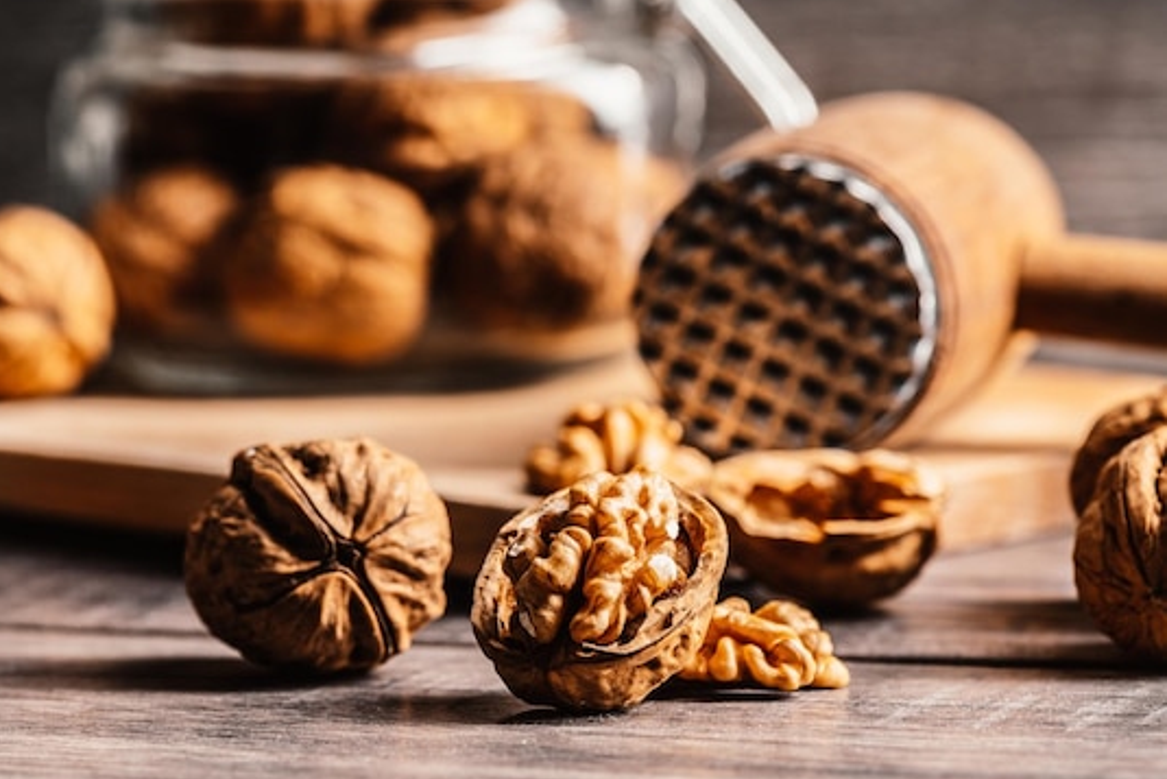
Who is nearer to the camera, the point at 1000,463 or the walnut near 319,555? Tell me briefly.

The walnut near 319,555 is nearer the lens.

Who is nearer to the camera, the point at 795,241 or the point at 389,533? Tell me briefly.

The point at 389,533 is nearer the lens.

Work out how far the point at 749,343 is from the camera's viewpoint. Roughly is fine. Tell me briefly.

It's roughly 504 mm from the lens.

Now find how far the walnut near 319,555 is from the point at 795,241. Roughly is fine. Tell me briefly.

Close to 114 mm.

